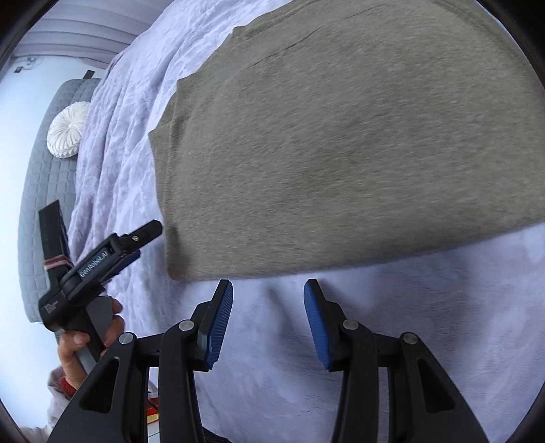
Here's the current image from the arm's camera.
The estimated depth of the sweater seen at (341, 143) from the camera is 12.0 centimetres.
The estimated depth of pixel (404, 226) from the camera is 9.7 centimetres.
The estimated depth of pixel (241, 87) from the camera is 17.4 centimetres.
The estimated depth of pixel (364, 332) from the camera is 7.0 centimetres.
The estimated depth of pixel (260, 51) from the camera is 16.1 centimetres.
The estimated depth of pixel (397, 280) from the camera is 9.9 centimetres.
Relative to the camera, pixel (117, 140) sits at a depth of 45.3 centimetres.
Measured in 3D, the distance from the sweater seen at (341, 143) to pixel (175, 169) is 19.7 centimetres.
